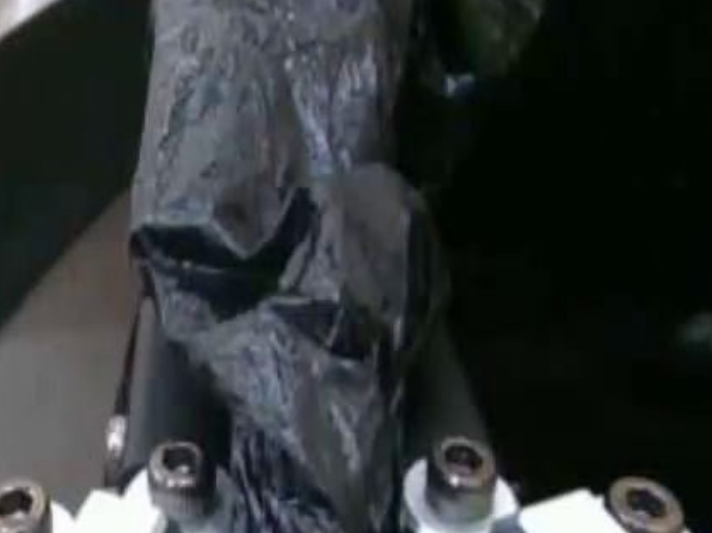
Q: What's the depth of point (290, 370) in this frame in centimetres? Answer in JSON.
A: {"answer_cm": 9.8}
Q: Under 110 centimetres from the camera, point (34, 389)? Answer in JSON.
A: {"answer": true}
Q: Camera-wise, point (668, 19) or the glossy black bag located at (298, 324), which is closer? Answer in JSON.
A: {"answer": "glossy black bag located at (298, 324)"}
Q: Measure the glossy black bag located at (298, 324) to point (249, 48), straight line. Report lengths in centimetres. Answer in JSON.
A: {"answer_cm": 3.2}
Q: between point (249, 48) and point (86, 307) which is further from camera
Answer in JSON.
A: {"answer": "point (86, 307)"}
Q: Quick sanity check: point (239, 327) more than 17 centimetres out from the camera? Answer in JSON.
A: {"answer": false}
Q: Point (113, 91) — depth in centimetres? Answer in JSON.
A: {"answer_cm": 54.4}
